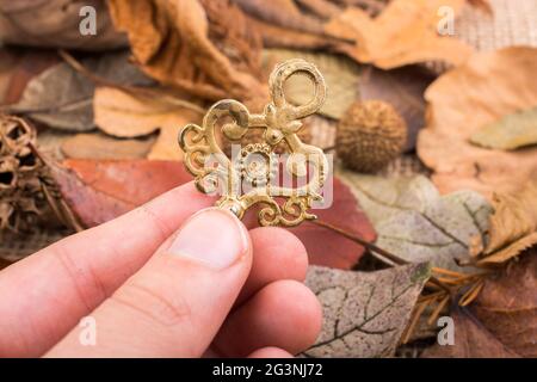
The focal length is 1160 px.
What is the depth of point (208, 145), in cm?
28.2
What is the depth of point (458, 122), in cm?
37.5
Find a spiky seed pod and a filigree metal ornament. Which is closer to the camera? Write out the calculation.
Spiky seed pod: at (370, 135), depth ≈ 35.8 cm
Filigree metal ornament: at (260, 153), depth ≈ 28.3 cm
Depths: 28.3 < 35.8
Closer to the camera: filigree metal ornament
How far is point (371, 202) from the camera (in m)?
0.350
